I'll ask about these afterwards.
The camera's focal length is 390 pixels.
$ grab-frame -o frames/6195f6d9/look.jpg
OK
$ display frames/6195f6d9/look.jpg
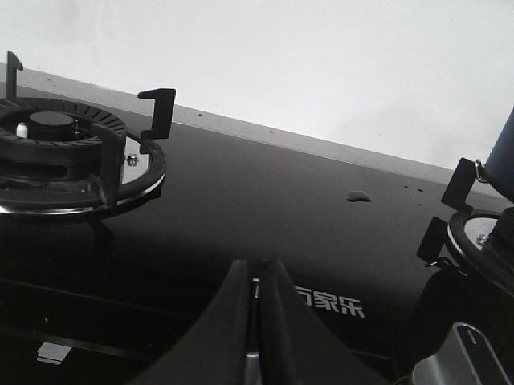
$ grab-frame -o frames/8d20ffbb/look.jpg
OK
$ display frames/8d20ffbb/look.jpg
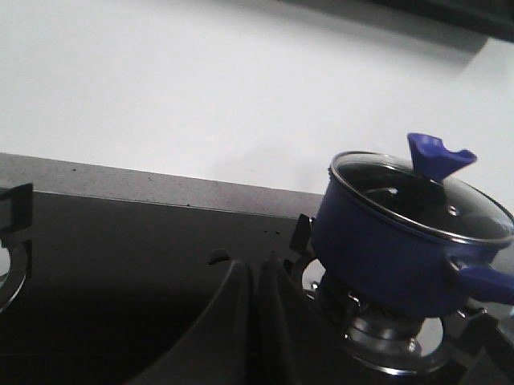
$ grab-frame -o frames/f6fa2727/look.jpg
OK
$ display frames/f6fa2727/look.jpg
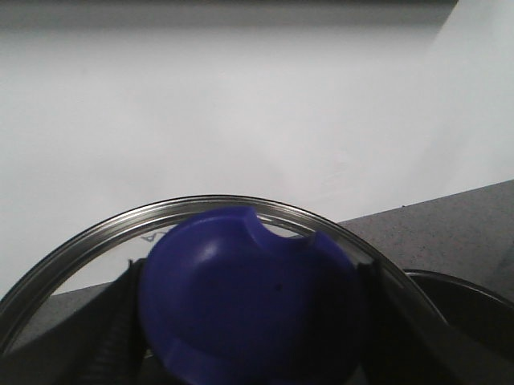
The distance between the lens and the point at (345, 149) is 17.9 inches.
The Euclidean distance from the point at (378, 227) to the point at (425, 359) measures 19.0 inches.
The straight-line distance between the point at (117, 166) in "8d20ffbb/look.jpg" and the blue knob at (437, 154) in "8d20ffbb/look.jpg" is 16.9 inches.
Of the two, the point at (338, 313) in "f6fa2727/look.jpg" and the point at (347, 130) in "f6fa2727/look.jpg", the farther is the point at (347, 130) in "f6fa2727/look.jpg".
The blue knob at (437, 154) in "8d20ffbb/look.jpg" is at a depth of 13.1 inches.
